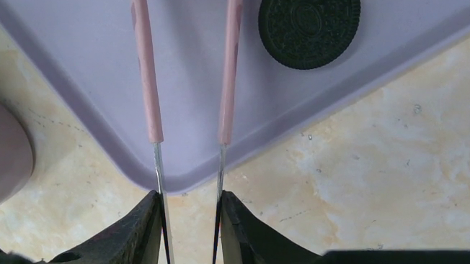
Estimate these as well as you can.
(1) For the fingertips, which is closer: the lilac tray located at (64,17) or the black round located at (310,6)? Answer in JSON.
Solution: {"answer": "black round"}
